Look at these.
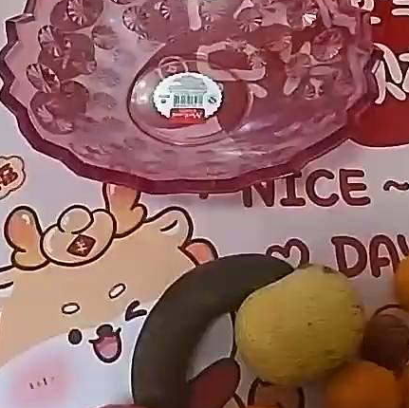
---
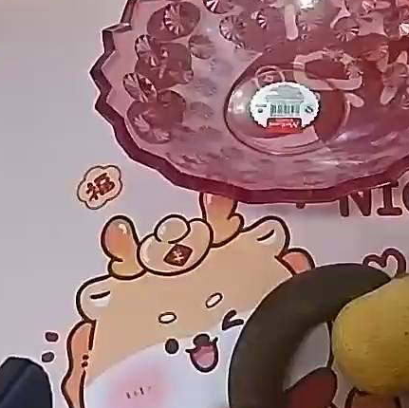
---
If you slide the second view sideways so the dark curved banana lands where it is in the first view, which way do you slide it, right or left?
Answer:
left
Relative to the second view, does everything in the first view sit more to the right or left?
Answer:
left
